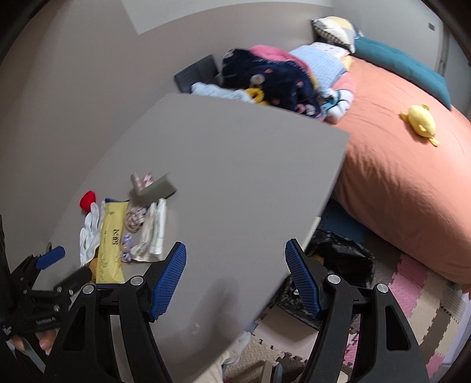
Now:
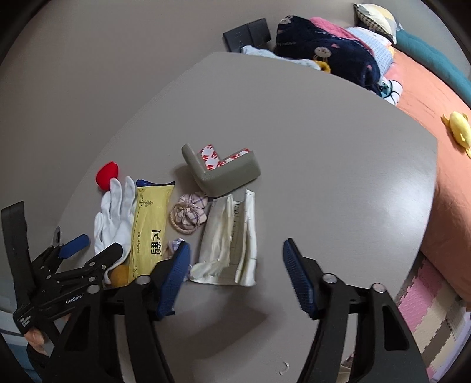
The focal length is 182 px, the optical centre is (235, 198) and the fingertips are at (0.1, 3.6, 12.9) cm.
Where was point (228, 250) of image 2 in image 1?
[150, 235]
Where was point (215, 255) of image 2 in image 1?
[144, 240]
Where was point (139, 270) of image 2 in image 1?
[104, 257]
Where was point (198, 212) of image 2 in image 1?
[139, 216]
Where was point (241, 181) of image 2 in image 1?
[162, 194]
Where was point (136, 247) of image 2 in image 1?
[103, 240]
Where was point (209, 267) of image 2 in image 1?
[140, 247]
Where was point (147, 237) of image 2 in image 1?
[110, 234]
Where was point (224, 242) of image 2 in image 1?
[149, 231]
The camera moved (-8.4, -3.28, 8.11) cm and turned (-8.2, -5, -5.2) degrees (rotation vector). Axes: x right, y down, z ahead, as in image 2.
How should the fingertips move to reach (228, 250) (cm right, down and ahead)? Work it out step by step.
Same point in image 1: (150, 235)
Lens distortion: too large to triangulate
Estimated depth ≈ 13.5 cm
Right of the camera ≈ -0.6 cm
Down from the camera ≈ 4.0 cm
From the fingertips = (right, down, depth) − fingertips = (-0.6, 4.0, 13.5) − (0.1, 3.6, 12.9) = (-0.7, 0.4, 0.6) cm
Between the fingers? yes
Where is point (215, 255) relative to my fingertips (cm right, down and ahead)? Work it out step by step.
Same point in image 1: (144, 240)
Lens distortion: too large to triangulate
Estimated depth ≈ 13.8 cm
Right of the camera ≈ -1.6 cm
Down from the camera ≈ 4.5 cm
From the fingertips = (right, down, depth) − fingertips = (-1.6, 4.5, 13.8) − (0.1, 3.6, 12.9) = (-1.7, 0.9, 0.9) cm
Between the fingers? maybe
